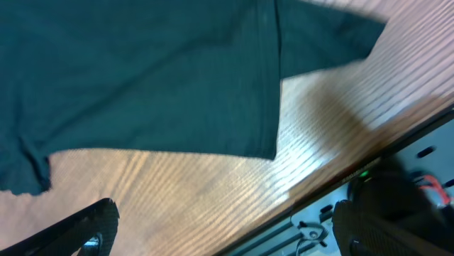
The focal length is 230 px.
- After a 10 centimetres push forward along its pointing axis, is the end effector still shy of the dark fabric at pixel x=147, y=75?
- yes
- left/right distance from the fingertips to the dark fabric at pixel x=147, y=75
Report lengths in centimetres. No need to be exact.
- Roughly 10 centimetres to the left.
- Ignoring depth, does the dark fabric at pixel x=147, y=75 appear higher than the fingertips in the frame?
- Yes.
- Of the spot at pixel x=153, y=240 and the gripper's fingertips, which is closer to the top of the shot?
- The gripper's fingertips are closer to the top edge than the spot at pixel x=153, y=240.
